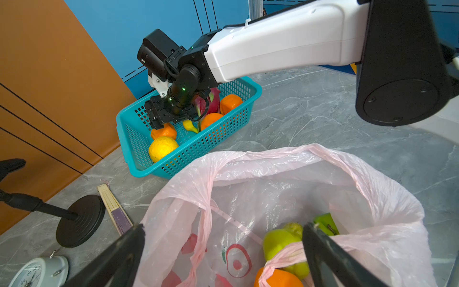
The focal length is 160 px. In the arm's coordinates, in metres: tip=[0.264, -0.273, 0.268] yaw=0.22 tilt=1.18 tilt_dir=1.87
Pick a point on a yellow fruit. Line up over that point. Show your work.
Yellow fruit: at (163, 145)
Going straight down, the gripper lands at: (250, 269)
Gap right in the image ≈ -0.184 m
Gap up in the image ≈ 0.232 m
Image right, in the arm's axes = (cos(yaw), sin(yaw)) = (cos(0.22), sin(0.22)) = (0.976, 0.218)
Image up, in the arm's axes = (-sin(yaw), cos(yaw)) = (-0.218, 0.976)
Move = gap right × image right + gap up × image up = -0.184 × (0.976, 0.218) + 0.232 × (-0.218, 0.976) = (-0.230, 0.186) m
Target = tip + move = (0.264, -0.273) + (-0.230, 0.186) = (0.034, -0.087) m
Length of the move = √((-0.230)² + 0.186²) = 0.296 m
Lined up to begin with (within 0.02 m)? 0.296 ≥ 0.02, so no
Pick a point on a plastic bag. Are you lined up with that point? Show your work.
Plastic bag: at (268, 188)
Going straight down, the gripper lands at: (250, 269)
Gap right in the image ≈ 0.056 m
Gap up in the image ≈ 0.130 m
Image right, in the arm's axes = (cos(yaw), sin(yaw)) = (cos(0.22), sin(0.22)) = (0.976, 0.218)
Image up, in the arm's axes = (-sin(yaw), cos(yaw)) = (-0.218, 0.976)
Move = gap right × image right + gap up × image up = 0.056 × (0.976, 0.218) + 0.130 × (-0.218, 0.976) = (0.026, 0.139) m
Target = tip + move = (0.264, -0.273) + (0.026, 0.139) = (0.290, -0.134) m
Length of the move = √(0.026² + 0.139²) = 0.141 m
Lined up (within 0.02 m)? 0.141 ≥ 0.02, so no
